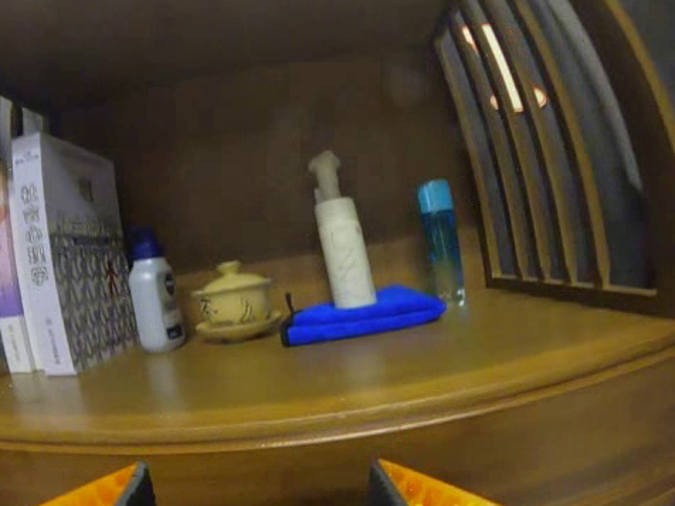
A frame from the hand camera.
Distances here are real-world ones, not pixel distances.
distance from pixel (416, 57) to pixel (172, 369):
52.8 cm
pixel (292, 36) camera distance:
49.0 cm
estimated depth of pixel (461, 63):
47.3 cm
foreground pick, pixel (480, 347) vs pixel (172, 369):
Pixel (480, 347)
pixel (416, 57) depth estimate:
57.1 cm
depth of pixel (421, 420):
19.4 cm
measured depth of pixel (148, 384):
29.3 cm
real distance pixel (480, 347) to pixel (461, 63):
37.0 cm
